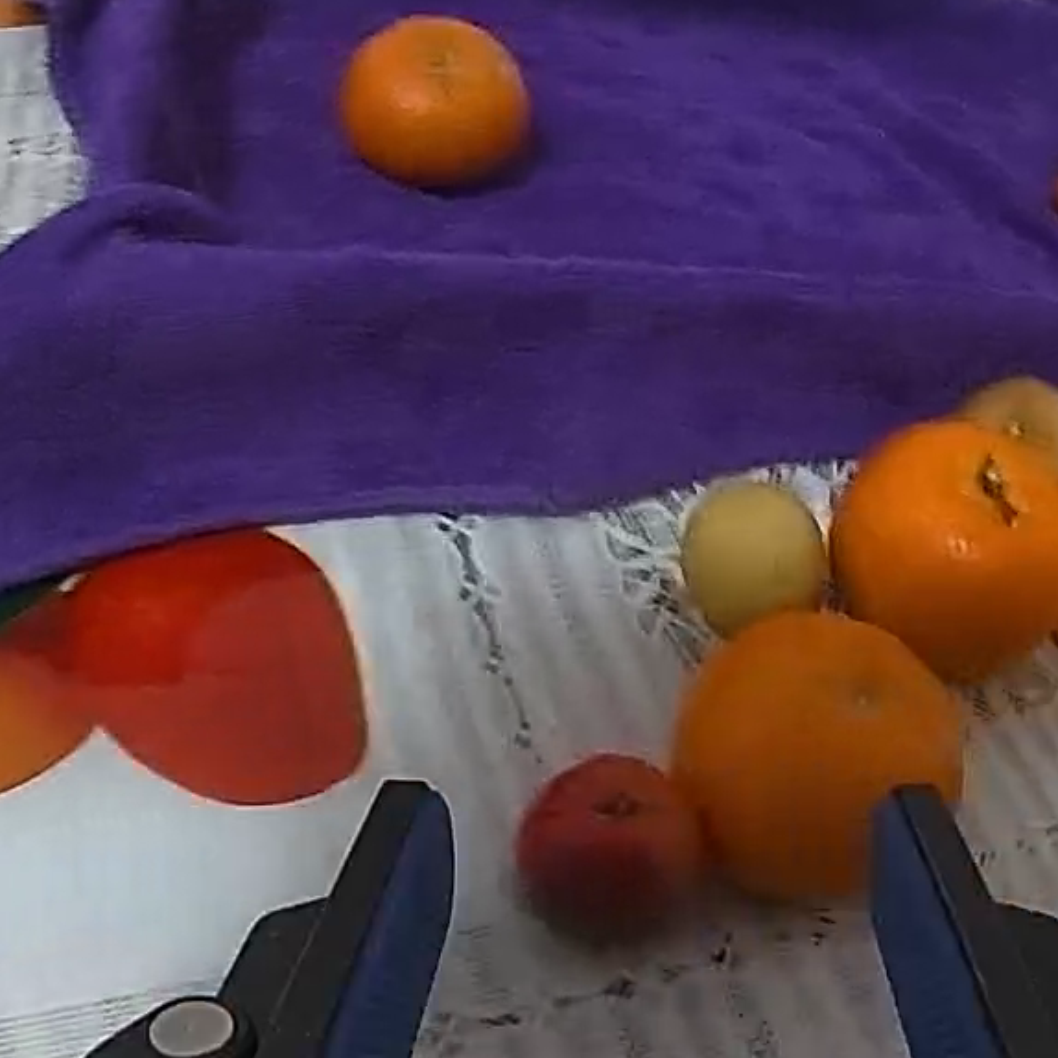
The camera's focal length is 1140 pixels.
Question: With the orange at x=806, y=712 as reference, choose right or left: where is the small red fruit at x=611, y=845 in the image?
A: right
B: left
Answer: B

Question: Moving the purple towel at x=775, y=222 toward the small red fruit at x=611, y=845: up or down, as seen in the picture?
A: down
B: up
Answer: A

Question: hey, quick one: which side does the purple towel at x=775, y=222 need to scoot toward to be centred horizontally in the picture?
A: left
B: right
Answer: A

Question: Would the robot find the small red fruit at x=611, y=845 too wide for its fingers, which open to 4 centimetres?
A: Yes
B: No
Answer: B

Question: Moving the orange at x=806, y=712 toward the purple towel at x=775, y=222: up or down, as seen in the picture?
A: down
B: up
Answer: B

